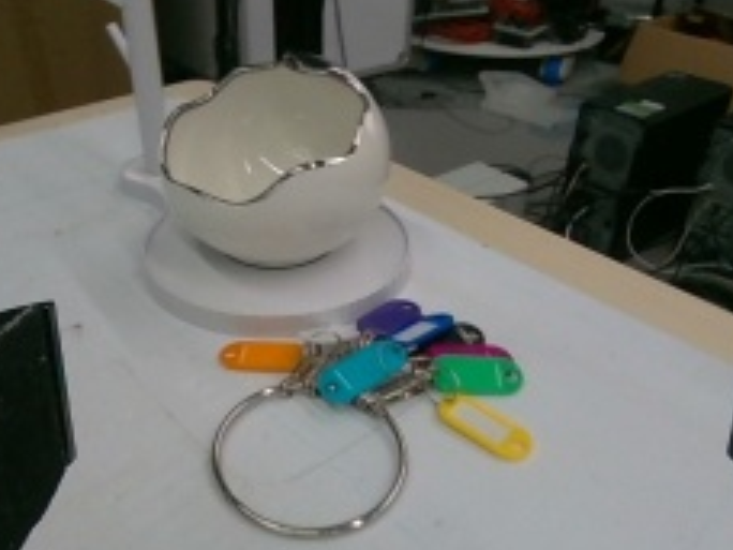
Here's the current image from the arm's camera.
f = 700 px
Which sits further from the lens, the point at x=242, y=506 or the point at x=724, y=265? The point at x=724, y=265
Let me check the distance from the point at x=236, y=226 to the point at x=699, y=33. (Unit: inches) Approximately 102.6 in
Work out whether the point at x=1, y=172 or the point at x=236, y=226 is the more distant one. The point at x=1, y=172
